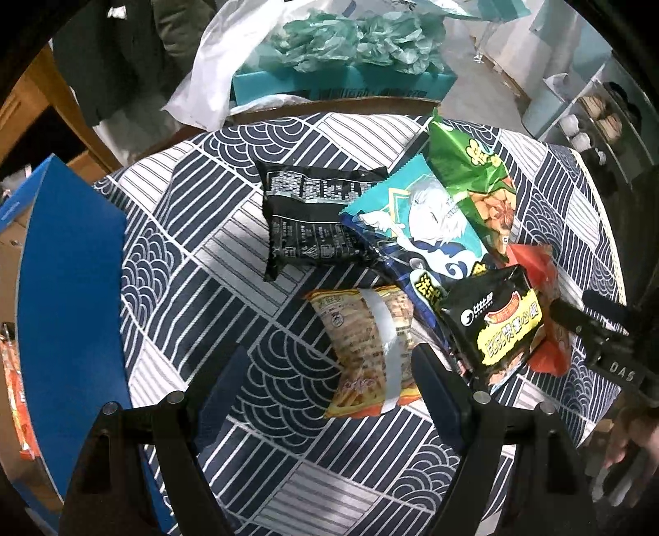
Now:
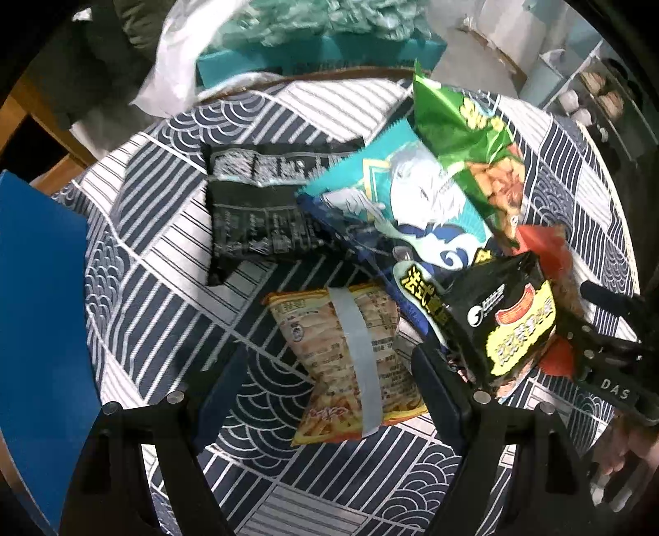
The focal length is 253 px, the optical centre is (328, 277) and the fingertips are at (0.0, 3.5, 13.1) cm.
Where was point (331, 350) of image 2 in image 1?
[366, 332]
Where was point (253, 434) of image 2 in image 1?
[285, 413]
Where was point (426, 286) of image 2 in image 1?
[434, 290]
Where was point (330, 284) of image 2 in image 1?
[358, 285]
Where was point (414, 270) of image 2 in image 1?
[425, 277]
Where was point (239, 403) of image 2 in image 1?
[276, 385]
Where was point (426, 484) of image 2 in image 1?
[431, 464]
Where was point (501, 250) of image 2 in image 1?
[494, 264]
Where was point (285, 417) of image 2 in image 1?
[315, 398]
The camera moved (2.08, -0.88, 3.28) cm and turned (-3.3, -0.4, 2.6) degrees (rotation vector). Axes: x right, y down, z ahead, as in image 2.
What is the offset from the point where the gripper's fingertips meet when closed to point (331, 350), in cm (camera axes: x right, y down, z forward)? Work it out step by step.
In image 1: (366, 332)
Lens distortion: small
Without the rotation = (366, 332) rotated by (3.3, 0.4, -2.6) degrees = (370, 315)
Parallax in x = 370 - 331 = 39 px
Pixels from centre = 370 - 328 = 42 px
Depth = (focal length * move right - pixels from centre * move ahead) / parallax = (253 * 2.08 - 42 * 3.28) / 39 = (526.24 - 137.76) / 39 = 388.48 / 39 = 10.0 cm
Right of the camera = (x - centre x) * depth / focal length = (331 - 328) * 10.0 / 253 = 0.1 cm
Down from the camera = (y - centre y) * depth / focal length = (350 - 277) * 10.0 / 253 = 2.9 cm
From the fingertips = (right, down, depth) - fingertips = (0.1, 2.9, 10.0) - (0.0, 3.5, 13.1) = (0.1, -0.6, -3.1) cm
Would closing now pinch that exact spot? maybe
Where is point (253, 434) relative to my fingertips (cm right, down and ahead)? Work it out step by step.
In image 1: (285, 413)
Lens distortion: too large to triangulate
Depth ≈ 12.3 cm
Right of the camera ≈ -4.4 cm
Down from the camera ≈ 9.2 cm
From the fingertips = (right, down, depth) - fingertips = (-4.4, 9.2, 12.3) - (0.0, 3.5, 13.1) = (-4.4, 5.7, -0.8) cm
Would closing now pinch that exact spot? no
